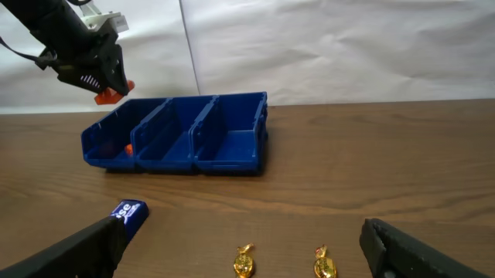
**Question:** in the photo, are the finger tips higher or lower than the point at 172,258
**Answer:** Higher

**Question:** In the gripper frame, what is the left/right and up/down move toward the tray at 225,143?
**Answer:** Left by 4.6 centimeters and down by 15.9 centimeters

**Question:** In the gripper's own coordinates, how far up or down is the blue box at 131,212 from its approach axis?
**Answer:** Down by 16.0 centimeters

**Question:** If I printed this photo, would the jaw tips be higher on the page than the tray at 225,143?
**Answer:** No

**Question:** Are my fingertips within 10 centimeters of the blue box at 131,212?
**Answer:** No

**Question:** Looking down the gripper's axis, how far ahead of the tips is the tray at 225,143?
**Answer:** Approximately 35.0 centimeters

